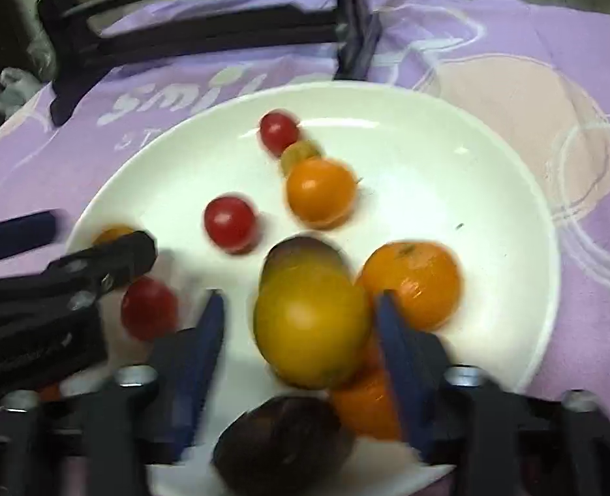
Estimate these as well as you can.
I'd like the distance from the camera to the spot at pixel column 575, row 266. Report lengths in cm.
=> 17.0
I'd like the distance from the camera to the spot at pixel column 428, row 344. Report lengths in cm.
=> 9.4
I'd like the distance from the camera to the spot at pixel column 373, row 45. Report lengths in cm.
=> 32.5
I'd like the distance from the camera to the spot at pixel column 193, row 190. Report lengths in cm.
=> 25.4
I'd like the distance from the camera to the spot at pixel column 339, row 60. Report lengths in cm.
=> 27.4
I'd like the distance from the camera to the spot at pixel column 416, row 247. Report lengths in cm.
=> 15.6
